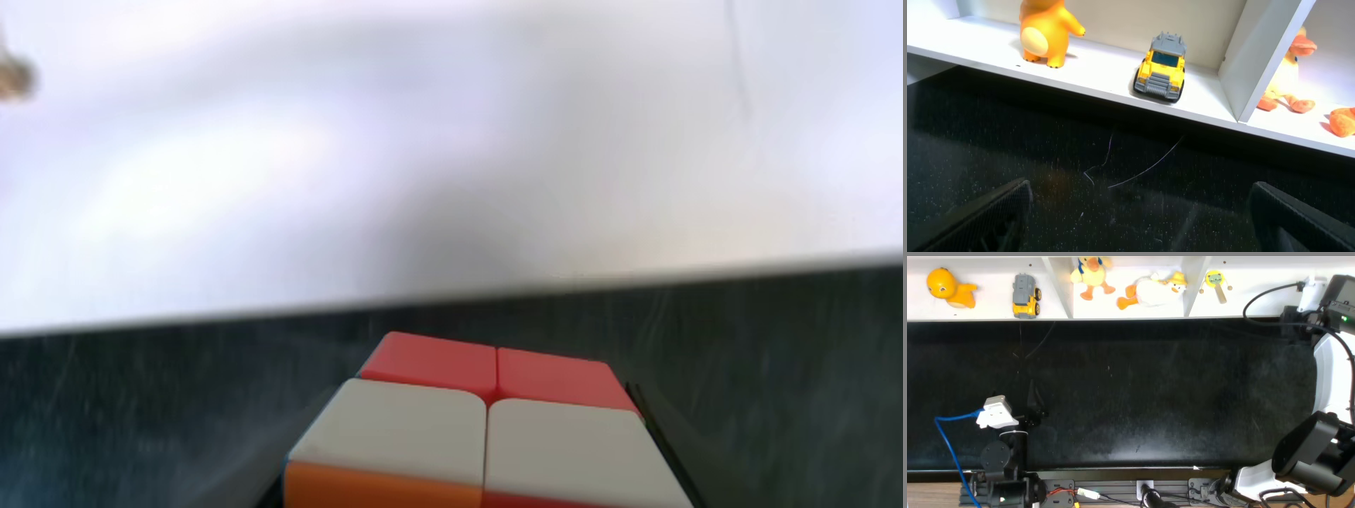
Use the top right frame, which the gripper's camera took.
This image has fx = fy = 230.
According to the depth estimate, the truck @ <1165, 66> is 10.9 inches from the camera.
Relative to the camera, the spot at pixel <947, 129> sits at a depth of 12.8 inches.
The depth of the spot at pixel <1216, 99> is 13.2 inches.
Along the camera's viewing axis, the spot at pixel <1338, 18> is 13.1 inches out.
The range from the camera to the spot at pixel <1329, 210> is 12.5 inches.
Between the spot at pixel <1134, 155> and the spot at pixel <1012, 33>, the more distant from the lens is the spot at pixel <1012, 33>.
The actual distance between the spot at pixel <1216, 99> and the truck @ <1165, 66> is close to 4.3 inches.
